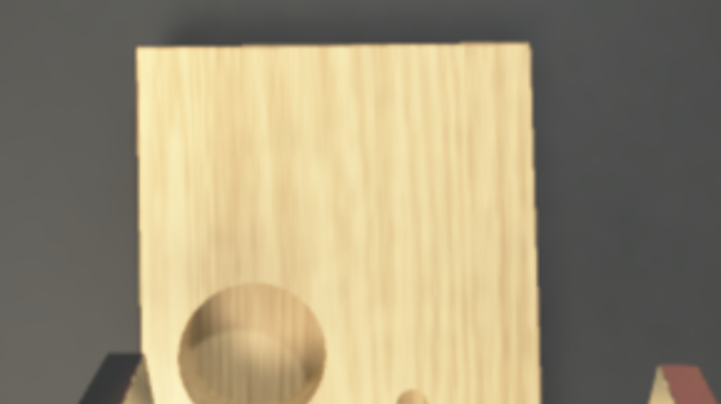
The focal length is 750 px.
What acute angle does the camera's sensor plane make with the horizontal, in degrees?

5

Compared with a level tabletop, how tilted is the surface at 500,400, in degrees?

0

